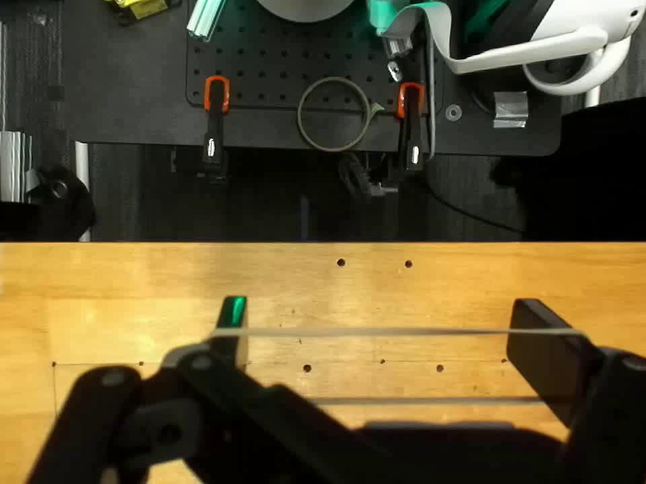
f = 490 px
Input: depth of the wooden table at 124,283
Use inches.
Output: Around 22.6 in.
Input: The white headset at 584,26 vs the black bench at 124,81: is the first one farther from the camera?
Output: no
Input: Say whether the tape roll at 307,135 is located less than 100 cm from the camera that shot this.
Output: yes
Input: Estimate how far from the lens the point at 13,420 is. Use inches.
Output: 22.4 in.
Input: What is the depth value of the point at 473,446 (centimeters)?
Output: Roughly 9.1 cm from the viewpoint.
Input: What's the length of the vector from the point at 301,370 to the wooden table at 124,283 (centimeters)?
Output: Straight line: 23.5 cm.
